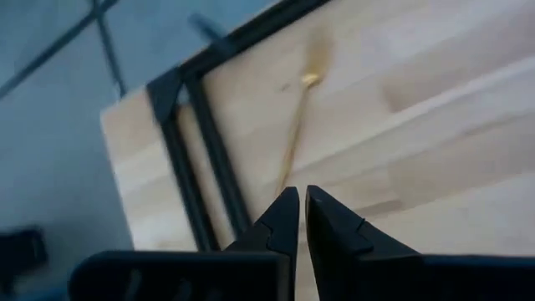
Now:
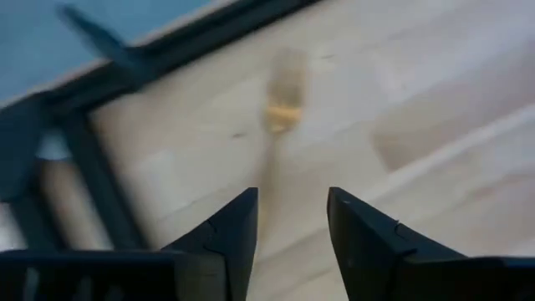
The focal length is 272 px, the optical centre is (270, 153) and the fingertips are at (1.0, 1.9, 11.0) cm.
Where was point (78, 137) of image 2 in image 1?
[195, 92]
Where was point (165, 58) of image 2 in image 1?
[242, 41]
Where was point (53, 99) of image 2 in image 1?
[184, 69]
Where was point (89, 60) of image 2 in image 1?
[201, 45]
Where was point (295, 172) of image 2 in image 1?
[321, 111]
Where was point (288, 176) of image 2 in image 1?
[316, 114]
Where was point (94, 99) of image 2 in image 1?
[203, 68]
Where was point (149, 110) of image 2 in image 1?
[232, 74]
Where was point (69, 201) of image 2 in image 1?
[189, 127]
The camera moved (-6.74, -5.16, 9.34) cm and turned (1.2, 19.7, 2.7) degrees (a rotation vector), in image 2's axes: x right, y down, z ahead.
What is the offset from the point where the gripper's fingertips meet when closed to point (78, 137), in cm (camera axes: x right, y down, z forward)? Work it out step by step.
Same point in image 1: (195, 92)
Lens distortion: small
Corrected for the turn = (195, 92) rotated by (-1.2, -19.7, -2.7) degrees = (76, 94)
Parallax in y = 94 - 137 = -43 px
Pixels from centre = 94 - 153 = -59 px
Depth = (focal length * move down - pixels from centre * move ahead) / parallax = (272 * (-5.16) - (-59) * 9.34) / (-43) = (-1403.52 - (-551.06)) / (-43) = -852.46 / (-43) = 19.8 cm
Right of the camera = (x - centre x) * depth / focal length = (78 - 270) * 19.8 / 272 = -14.0 cm
Down from the camera = (y - centre y) * depth / focal length = (137 - 153) * 19.8 / 272 = -1.2 cm
From the fingertips = (right, down, depth) - fingertips = (-14.0, -1.2, 19.8) - (1.0, 1.9, 11.0) = (-15.0, -3.1, 8.8) cm
Between the fingers? no
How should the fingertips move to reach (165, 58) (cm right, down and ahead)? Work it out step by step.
Same point in image 1: (242, 41)
Lens distortion: small
Corrected for the turn = (242, 41) rotated by (-1.2, -19.7, -2.7) degrees = (135, 40)
Parallax in x = 135 - 165 = -30 px
Pixels from centre = 135 - 270 = -135 px
Depth = (focal length * move right - pixels from centre * move ahead) / parallax = (272 * (-6.74) - (-135) * 9.34) / (-30) = (-1833.28 - (-1260.9)) / (-30) = -572.38 / (-30) = 19.1 cm
Right of the camera = (x - centre x) * depth / focal length = (165 - 270) * 19.1 / 272 = -7.4 cm
Down from the camera = (y - centre y) * depth / focal length = (58 - 153) * 19.1 / 272 = -6.7 cm
From the fingertips = (right, down, depth) - fingertips = (-7.4, -6.7, 19.1) - (1.0, 1.9, 11.0) = (-8.4, -8.6, 8.1) cm
Between the fingers? no
